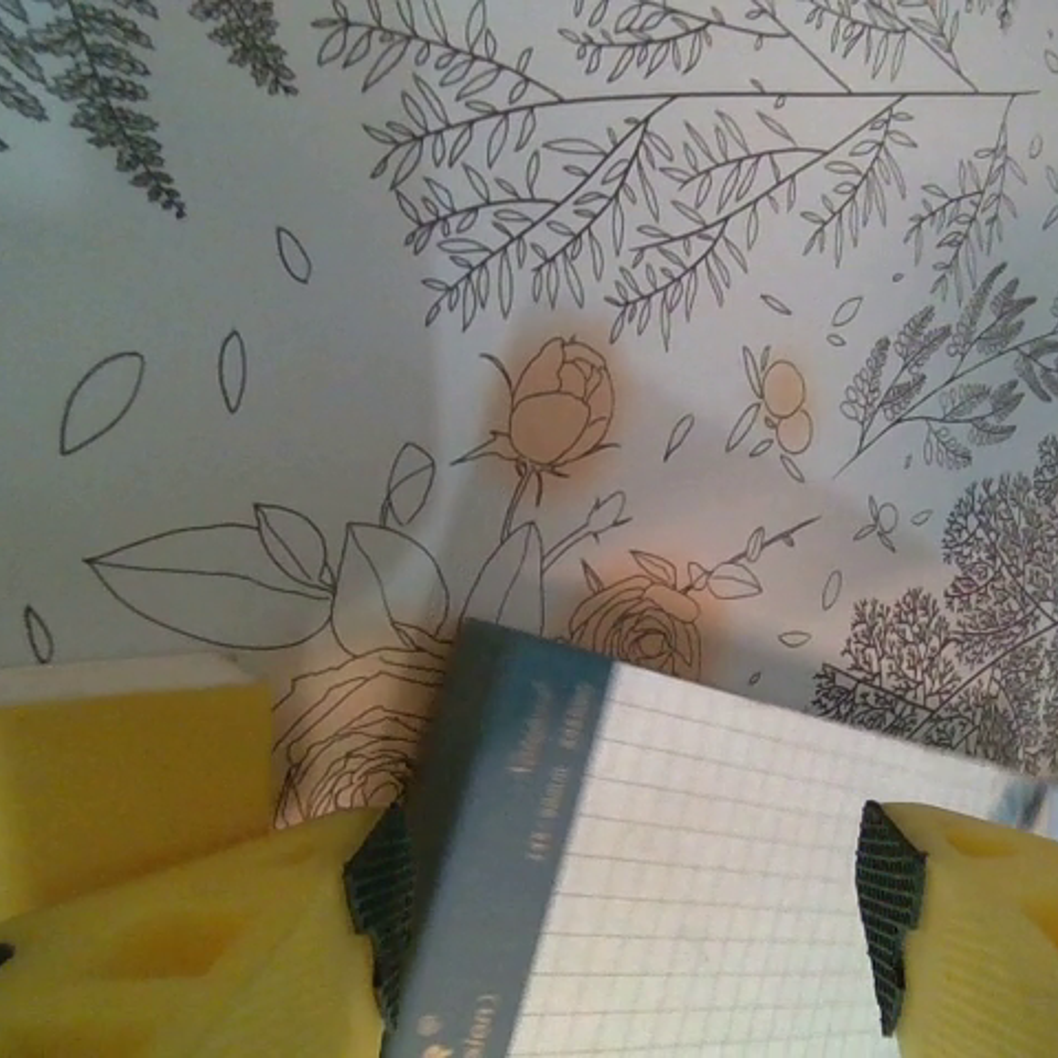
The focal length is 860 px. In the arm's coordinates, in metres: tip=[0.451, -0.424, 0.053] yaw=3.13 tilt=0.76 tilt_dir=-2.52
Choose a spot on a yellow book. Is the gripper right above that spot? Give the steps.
Yellow book: at (60, 781)
Going straight down, the gripper lands at: (556, 805)
Offset right in the picture: about -0.052 m
Offset up in the picture: about 0.013 m
Picture right, in the arm's axes = (cos(yaw), sin(yaw)) = (cos(3.13), sin(3.13)) = (-1.000, 0.012)
Picture up, in the arm's axes = (-sin(yaw), cos(yaw)) = (-0.012, -1.000)
Move = offset right * picture right + offset up * picture up = -0.052 * (-1.000, 0.012) + 0.013 * (-0.012, -1.000) = (0.052, -0.014) m
New position = tip + move = (0.451, -0.424) + (0.052, -0.014) = (0.503, -0.438) m
Length of the move = sqrt(0.052^2 + (-0.014)^2) = 0.054 m
Lined up (within 0.02 m)? 0.054 >= 0.02, so no
